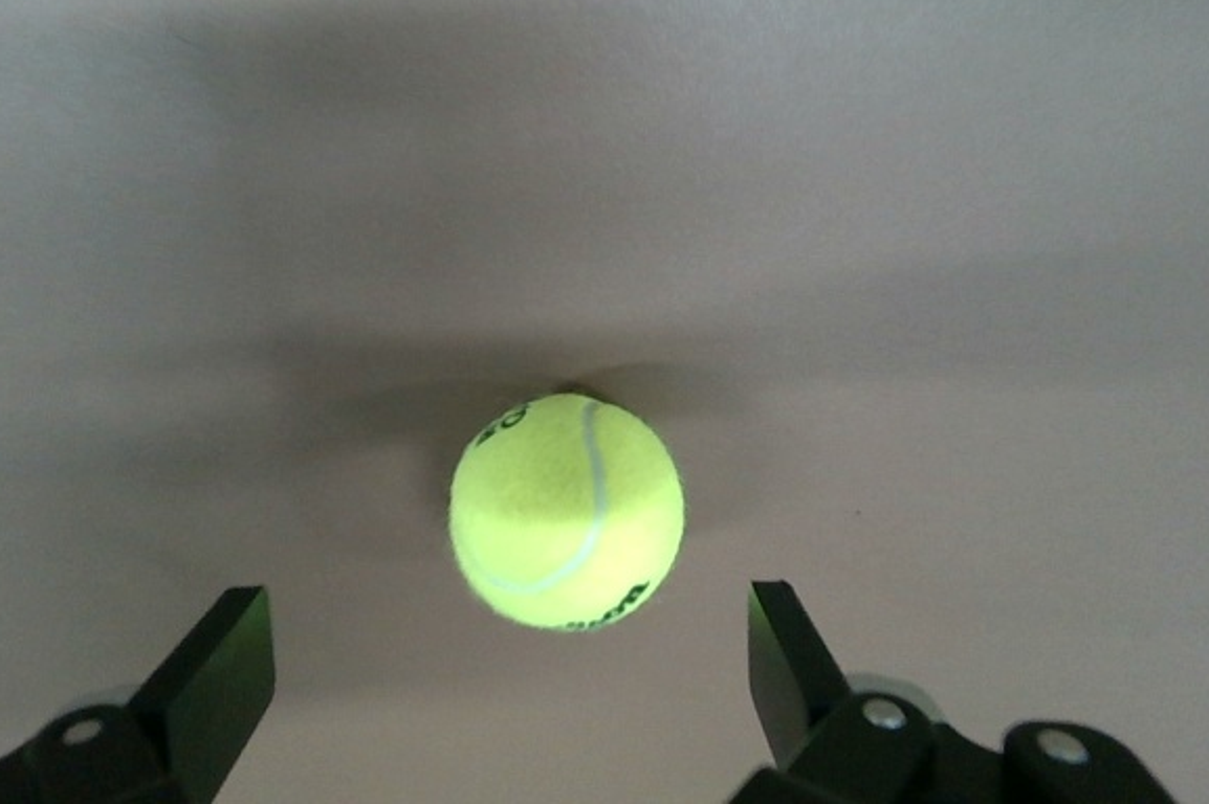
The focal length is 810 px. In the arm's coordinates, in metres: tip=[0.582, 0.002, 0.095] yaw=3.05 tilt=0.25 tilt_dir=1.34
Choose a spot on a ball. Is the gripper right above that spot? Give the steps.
Ball: at (568, 511)
Going straight down, the gripper lands at: (527, 463)
Gap right in the picture ≈ 0.011 m
Gap up in the picture ≈ -0.008 m
Picture right, in the arm's axes = (cos(yaw), sin(yaw)) = (cos(3.05), sin(3.05)) = (-0.996, 0.091)
Picture up, in the arm's axes = (-sin(yaw), cos(yaw)) = (-0.091, -0.996)
Move = gap right · picture right + gap up · picture up = 0.011 · (-0.996, 0.091) + (-0.008) · (-0.091, -0.996) = (-0.010, 0.009) m
Goal = tip + move = (0.582, 0.002) + (-0.010, 0.009) = (0.572, 0.011) m
Length of the move = √((-0.010)² + 0.009²) = 0.013 m
Lined up (within 0.02 m)? 0.013 < 0.02, so yes
